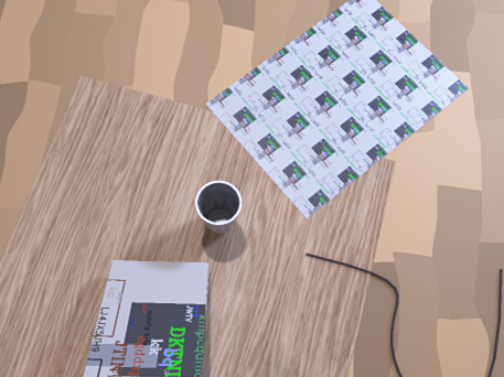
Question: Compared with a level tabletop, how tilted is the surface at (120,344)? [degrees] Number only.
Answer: 32

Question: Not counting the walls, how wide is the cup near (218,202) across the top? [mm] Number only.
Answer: 48

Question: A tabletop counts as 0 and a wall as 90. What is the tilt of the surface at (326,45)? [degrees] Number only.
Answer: 0

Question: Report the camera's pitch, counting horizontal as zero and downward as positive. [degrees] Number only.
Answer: 71

